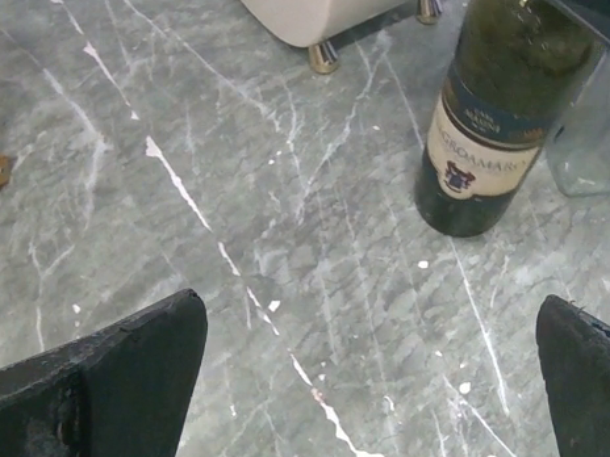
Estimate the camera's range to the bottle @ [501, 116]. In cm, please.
About 30.0 cm.
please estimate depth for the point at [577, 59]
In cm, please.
About 26.7 cm.
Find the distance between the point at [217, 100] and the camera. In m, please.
About 0.492 m.
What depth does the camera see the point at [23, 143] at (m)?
About 0.467 m.
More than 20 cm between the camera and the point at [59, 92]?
Yes.
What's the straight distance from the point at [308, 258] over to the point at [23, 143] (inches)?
About 9.3 in.
